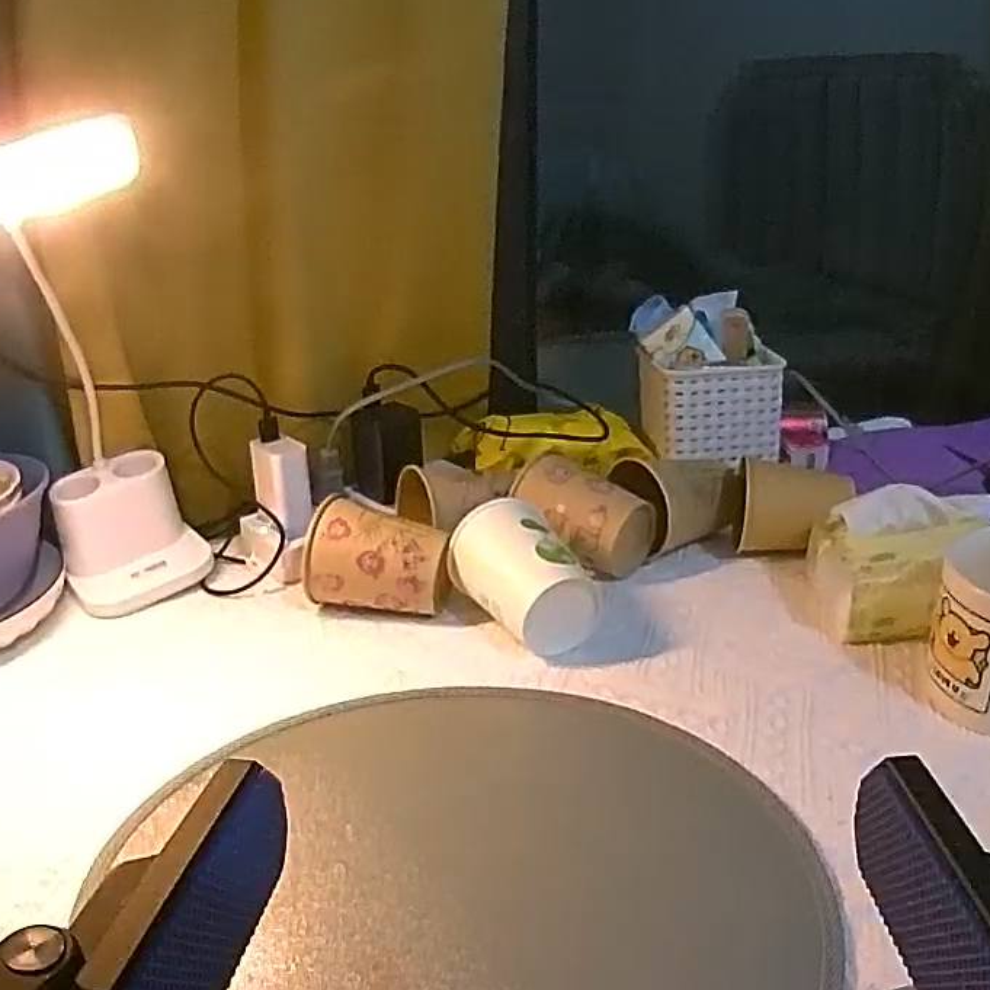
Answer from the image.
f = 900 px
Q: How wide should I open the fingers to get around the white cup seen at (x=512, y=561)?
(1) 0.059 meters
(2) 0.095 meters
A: (1) 0.059 meters
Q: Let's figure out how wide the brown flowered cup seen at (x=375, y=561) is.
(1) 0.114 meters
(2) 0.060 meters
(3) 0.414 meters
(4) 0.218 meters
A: (2) 0.060 meters
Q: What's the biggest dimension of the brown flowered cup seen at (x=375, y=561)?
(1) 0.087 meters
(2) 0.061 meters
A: (1) 0.087 meters
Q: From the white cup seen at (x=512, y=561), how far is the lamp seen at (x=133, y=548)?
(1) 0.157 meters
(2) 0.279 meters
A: (2) 0.279 meters
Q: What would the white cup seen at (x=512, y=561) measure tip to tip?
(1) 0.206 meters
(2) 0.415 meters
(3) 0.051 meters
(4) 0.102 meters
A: (4) 0.102 meters
